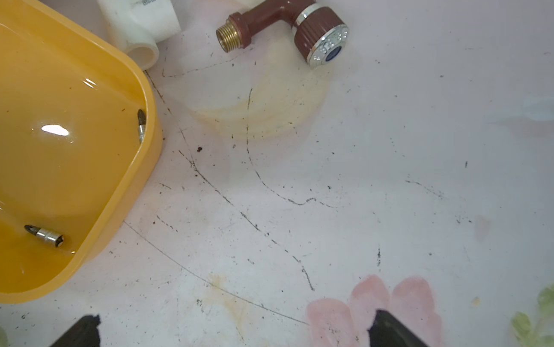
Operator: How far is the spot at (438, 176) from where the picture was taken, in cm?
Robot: Close to 26.4 cm.
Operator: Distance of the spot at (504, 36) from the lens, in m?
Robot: Its depth is about 0.289 m.
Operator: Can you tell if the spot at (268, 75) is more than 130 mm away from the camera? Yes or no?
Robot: Yes
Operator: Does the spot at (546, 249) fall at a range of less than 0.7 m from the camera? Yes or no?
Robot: Yes
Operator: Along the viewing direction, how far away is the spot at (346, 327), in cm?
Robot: I'd estimate 23.9 cm.
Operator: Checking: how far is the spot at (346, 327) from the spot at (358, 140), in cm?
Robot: They're about 14.0 cm apart.
